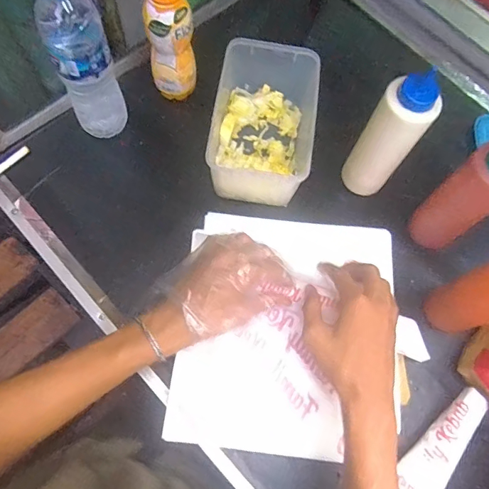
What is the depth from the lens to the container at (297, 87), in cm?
56.5
